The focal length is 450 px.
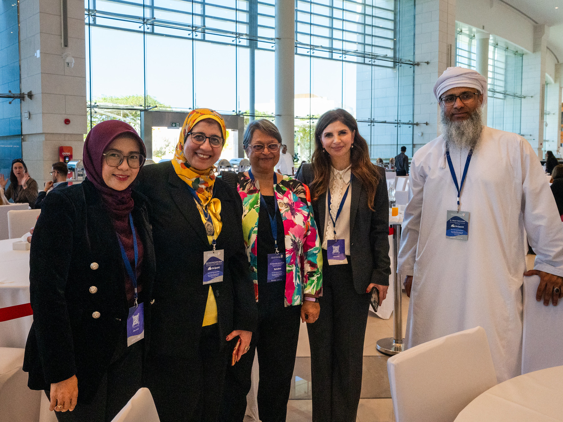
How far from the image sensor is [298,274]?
2027mm

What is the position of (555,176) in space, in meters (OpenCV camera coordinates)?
(4.21, -0.54, 7.05)

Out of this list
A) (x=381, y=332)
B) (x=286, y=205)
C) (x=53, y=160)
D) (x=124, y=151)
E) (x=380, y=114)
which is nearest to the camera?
(x=124, y=151)

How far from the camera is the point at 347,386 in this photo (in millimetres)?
2184

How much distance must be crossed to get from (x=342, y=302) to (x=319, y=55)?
1368 cm

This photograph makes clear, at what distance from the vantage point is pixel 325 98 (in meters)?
14.9

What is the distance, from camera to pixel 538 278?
6.89ft

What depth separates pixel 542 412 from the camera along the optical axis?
1258 mm

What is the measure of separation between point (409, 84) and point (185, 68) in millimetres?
9221

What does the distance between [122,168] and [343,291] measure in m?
1.18

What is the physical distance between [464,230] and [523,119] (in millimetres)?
24822

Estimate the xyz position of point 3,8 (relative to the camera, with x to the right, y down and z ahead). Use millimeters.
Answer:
(-5413, -3949, 8746)

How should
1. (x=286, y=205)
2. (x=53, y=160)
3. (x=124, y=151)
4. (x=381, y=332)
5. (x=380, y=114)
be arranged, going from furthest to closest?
(x=380, y=114)
(x=53, y=160)
(x=381, y=332)
(x=286, y=205)
(x=124, y=151)

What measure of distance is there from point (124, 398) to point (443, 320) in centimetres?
158

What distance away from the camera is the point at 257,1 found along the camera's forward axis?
1303 centimetres

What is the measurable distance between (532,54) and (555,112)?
781 centimetres

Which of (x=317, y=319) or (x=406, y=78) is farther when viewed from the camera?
(x=406, y=78)

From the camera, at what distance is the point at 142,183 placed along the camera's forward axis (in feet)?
5.53

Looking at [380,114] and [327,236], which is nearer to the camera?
[327,236]

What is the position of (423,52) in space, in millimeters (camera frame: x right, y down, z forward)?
(5224, -5856, 16818)

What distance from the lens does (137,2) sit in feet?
35.9

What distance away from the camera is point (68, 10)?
8397 mm

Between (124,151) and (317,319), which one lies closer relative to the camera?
(124,151)
